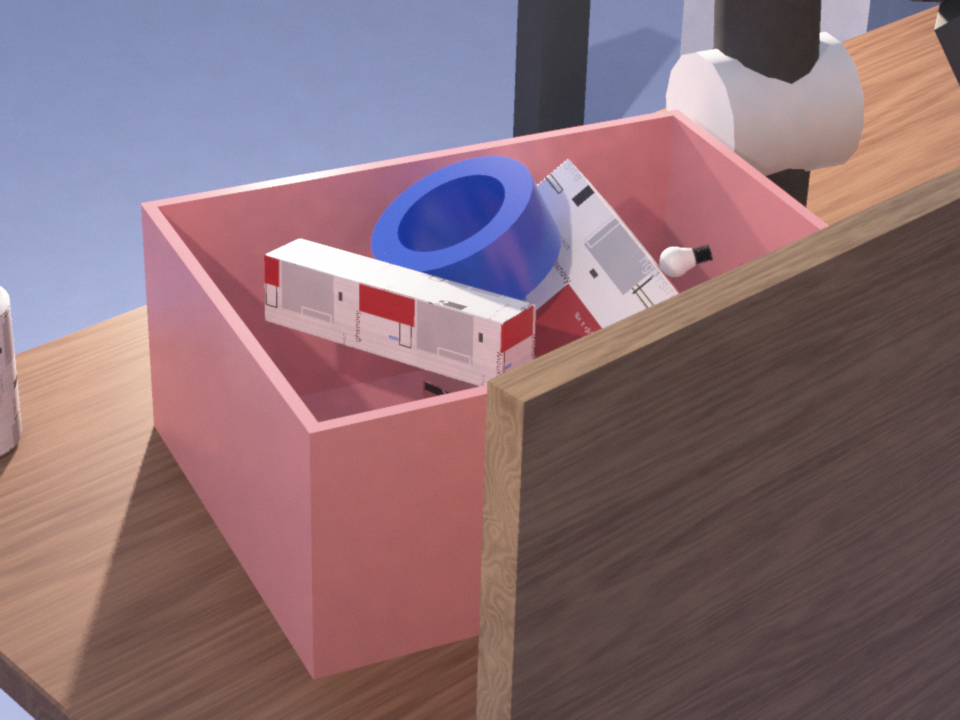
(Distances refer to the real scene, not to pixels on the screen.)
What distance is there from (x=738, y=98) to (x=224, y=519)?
1.573 feet

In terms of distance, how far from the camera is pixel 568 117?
3.27m

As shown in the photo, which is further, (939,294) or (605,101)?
(605,101)

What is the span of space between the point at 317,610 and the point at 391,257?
25.8 cm

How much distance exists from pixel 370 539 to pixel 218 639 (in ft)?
0.42

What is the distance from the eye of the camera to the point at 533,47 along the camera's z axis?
318.2 centimetres

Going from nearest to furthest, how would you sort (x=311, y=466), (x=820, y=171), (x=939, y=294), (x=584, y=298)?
(x=939, y=294), (x=311, y=466), (x=584, y=298), (x=820, y=171)

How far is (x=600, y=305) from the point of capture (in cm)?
139.9

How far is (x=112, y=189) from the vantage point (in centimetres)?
324.4

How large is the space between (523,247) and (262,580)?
26.4 centimetres

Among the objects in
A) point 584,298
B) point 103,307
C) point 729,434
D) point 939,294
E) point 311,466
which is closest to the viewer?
point 729,434

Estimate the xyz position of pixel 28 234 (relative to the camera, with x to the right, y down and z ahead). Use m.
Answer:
(-0.644, -0.179, 3.113)

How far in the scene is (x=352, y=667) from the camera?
1.28m

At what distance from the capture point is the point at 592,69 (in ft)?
12.08

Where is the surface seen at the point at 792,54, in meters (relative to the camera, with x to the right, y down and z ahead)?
(0.223, -0.218, 1.557)

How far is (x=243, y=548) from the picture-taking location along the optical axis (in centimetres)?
135.2

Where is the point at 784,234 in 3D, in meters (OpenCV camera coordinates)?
(0.202, -0.083, 1.449)

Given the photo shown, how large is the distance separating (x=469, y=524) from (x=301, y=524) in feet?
0.33

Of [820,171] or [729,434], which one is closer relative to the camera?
[729,434]

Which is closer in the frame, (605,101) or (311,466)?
(311,466)

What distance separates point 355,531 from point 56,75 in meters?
2.52

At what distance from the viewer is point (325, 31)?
3.80 m

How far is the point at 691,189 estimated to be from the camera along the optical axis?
5.096ft
